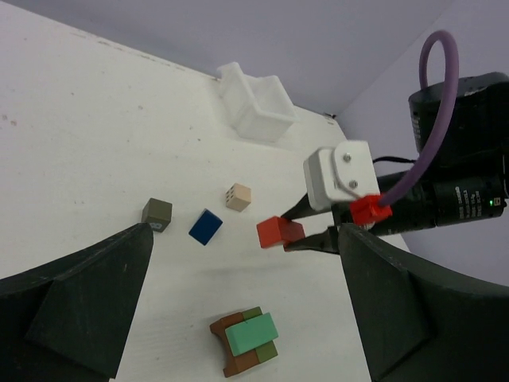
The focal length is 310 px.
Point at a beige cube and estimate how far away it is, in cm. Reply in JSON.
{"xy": [239, 194], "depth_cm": 48.1}
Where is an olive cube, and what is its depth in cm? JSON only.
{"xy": [156, 214], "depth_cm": 37.7}
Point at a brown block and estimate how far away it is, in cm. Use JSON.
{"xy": [239, 364], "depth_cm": 32.8}
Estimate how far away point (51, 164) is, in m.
0.367
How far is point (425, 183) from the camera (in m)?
0.263
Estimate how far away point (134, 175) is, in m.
0.427
